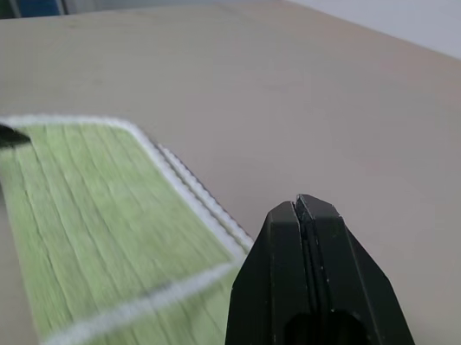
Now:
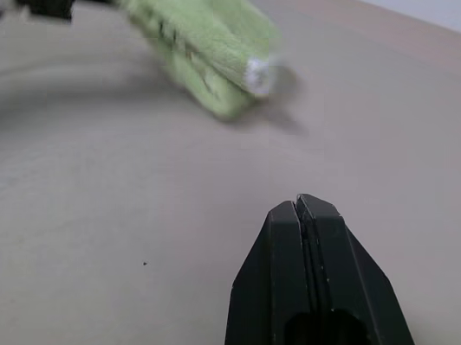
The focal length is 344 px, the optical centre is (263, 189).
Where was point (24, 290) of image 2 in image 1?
out of view
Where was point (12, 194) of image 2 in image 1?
out of view
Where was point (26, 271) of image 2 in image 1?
out of view
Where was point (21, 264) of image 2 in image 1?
out of view
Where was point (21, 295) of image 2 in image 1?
out of view
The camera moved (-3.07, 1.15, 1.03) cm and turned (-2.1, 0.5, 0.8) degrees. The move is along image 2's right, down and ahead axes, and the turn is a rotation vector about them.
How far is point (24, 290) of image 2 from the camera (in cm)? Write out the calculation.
Match in image 1: out of view, so can't triangulate
Depth ≈ 17.1 cm
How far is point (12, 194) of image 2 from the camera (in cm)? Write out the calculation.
Match in image 1: out of view, so can't triangulate
Depth ≈ 21.8 cm
